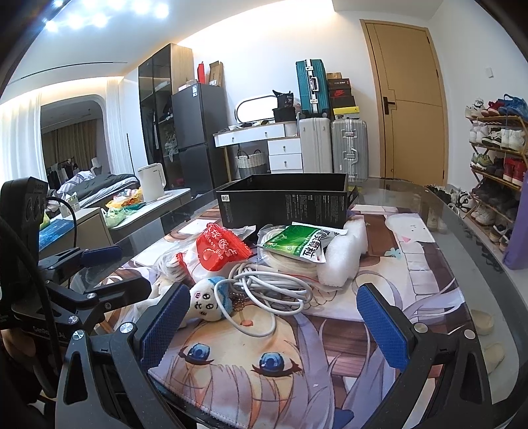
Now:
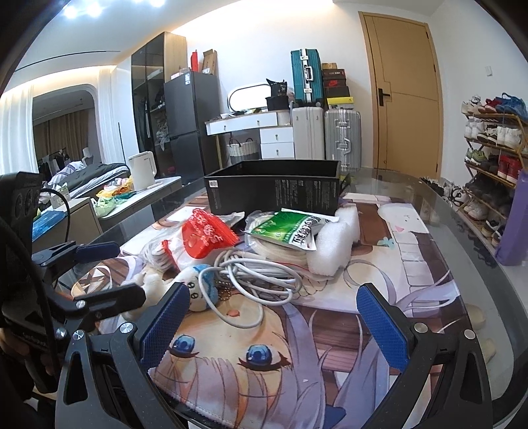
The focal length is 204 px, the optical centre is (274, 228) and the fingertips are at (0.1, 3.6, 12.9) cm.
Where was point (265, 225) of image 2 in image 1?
[277, 239]
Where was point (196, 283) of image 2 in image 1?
[212, 295]
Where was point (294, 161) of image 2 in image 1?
[302, 174]
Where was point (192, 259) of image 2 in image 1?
[207, 271]
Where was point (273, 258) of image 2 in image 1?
[284, 271]
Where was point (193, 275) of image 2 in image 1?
[208, 287]
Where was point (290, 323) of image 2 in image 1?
[301, 332]
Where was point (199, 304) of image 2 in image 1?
[214, 314]
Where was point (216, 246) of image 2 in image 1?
[230, 259]
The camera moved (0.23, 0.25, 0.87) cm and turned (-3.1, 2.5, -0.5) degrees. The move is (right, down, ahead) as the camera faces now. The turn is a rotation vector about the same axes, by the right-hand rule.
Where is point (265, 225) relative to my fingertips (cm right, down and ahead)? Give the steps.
Same point in image 1: (277, 239)
Lens distortion: small
With the camera's turn undone = (277, 239) rotated by (3.1, -2.5, 0.5) degrees = (268, 228)
Disparity in x = 268 − 265 = 3 px, too small to triangulate
Estimated depth ≈ 19.3 cm
Right of the camera = (x − centre x) × depth ÷ focal length = (265 − 274) × 19.3 ÷ 204 = -0.9 cm
Down from the camera = (y − centre y) × depth ÷ focal length = (225 − 228) × 19.3 ÷ 204 = -0.3 cm
Offset = (right, down, depth) − fingertips = (-0.9, -0.3, 19.3) − (0.1, 3.6, 12.9) = (-1.0, -3.9, 6.4) cm
Between the fingers? no
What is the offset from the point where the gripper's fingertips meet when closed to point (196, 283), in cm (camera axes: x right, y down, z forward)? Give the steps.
Same point in image 1: (212, 295)
Lens distortion: small
With the camera's turn undone = (212, 295) rotated by (3.1, -2.5, 0.5) degrees = (203, 283)
Disparity in x = 203 − 196 = 7 px, too small to triangulate
Estimated depth ≈ 14.4 cm
Right of the camera ≈ -5.9 cm
Down from the camera ≈ 4.2 cm
Offset = (right, down, depth) − fingertips = (-5.9, 4.2, 14.4) − (0.1, 3.6, 12.9) = (-6.0, 0.6, 1.5) cm
Between the fingers? no
